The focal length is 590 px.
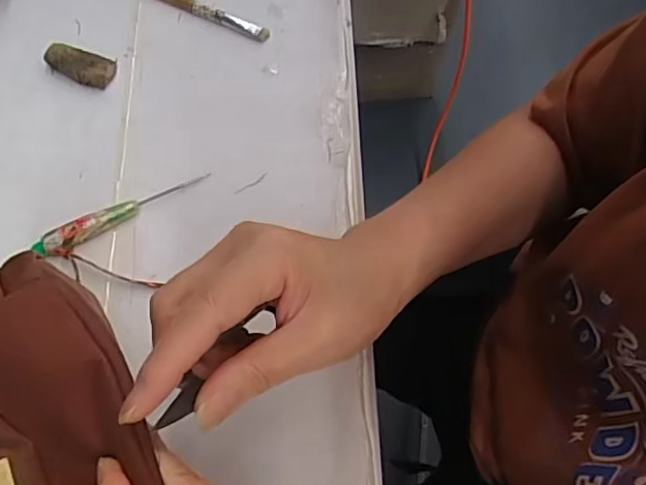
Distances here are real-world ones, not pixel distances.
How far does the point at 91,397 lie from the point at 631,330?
9.75 inches

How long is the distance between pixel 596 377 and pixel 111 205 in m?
0.309

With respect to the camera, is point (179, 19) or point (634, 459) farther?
point (179, 19)

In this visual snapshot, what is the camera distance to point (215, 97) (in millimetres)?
411

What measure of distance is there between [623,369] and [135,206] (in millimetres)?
295

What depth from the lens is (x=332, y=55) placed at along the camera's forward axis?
42.0 centimetres

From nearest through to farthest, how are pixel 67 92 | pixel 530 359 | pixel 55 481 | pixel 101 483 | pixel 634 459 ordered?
1. pixel 101 483
2. pixel 55 481
3. pixel 634 459
4. pixel 530 359
5. pixel 67 92

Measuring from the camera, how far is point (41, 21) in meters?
0.441

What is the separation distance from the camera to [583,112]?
352 mm

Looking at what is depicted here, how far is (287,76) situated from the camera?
0.415m

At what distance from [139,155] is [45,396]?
0.207m

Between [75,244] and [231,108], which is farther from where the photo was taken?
[231,108]

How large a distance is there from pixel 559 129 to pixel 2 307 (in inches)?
12.69

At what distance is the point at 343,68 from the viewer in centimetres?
41.4

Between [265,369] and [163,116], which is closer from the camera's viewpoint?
[265,369]

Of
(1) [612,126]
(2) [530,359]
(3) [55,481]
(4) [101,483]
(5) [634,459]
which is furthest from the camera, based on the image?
(2) [530,359]

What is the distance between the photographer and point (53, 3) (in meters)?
0.448

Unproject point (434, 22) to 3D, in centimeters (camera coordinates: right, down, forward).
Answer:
(20.5, -40.4, 107.6)

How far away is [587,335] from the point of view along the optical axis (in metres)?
0.320

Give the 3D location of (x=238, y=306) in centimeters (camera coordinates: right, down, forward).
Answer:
(-3.3, 2.5, 22.5)

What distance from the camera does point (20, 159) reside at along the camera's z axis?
404 millimetres

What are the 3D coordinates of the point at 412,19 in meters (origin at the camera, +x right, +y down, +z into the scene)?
(0.163, -0.406, 1.066)

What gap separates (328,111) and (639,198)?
0.200 meters
